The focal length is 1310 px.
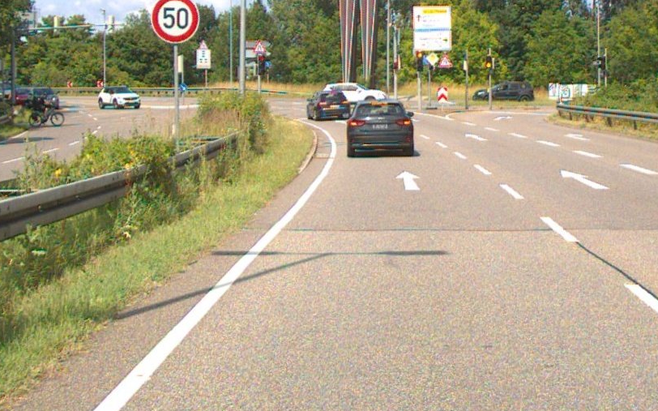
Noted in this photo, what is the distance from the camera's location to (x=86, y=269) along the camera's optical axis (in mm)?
11624

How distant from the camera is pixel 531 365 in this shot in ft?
25.2

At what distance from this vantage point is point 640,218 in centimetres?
1678

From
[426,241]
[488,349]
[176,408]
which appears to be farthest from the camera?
[426,241]

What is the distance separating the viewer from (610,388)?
706cm

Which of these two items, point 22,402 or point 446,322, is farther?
point 446,322

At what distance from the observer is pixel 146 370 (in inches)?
300

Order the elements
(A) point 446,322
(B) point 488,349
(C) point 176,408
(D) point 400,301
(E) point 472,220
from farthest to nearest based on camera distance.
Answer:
(E) point 472,220 → (D) point 400,301 → (A) point 446,322 → (B) point 488,349 → (C) point 176,408

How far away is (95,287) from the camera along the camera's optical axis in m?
9.85

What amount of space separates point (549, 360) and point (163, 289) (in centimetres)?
386

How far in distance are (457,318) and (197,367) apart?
237 centimetres

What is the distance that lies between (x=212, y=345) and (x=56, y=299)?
178cm

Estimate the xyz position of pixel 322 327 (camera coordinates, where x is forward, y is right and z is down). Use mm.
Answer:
(8971, -41, 780)

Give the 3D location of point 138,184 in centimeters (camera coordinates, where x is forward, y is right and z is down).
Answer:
(1501, -215, -23)

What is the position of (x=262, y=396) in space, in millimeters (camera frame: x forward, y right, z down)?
(6996, -344, 950)

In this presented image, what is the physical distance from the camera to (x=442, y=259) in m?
12.6

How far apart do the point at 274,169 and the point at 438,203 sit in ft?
23.2

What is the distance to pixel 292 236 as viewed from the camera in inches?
591

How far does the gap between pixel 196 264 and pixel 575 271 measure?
3472mm

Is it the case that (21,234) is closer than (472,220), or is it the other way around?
(21,234)

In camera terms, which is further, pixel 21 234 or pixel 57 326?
pixel 21 234

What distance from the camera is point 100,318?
29.4 ft

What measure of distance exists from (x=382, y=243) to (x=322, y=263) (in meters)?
1.81
